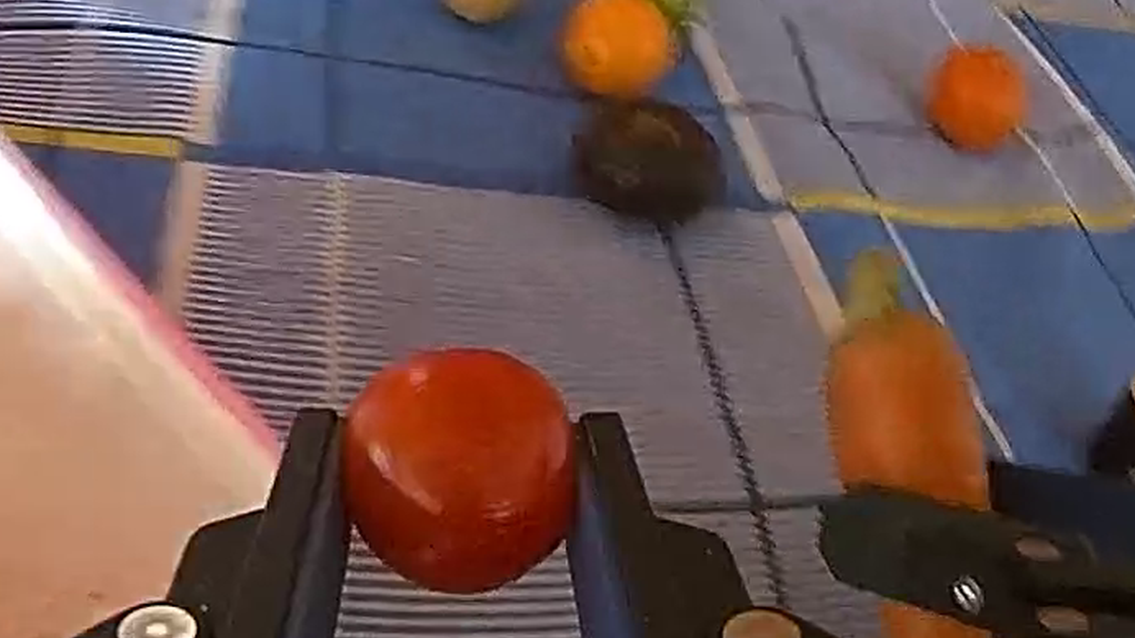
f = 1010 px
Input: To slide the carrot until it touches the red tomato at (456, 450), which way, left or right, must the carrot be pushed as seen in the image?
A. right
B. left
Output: B
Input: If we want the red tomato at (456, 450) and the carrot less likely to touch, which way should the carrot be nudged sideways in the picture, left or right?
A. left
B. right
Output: B
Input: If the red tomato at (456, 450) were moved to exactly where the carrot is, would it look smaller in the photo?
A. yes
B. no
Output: A
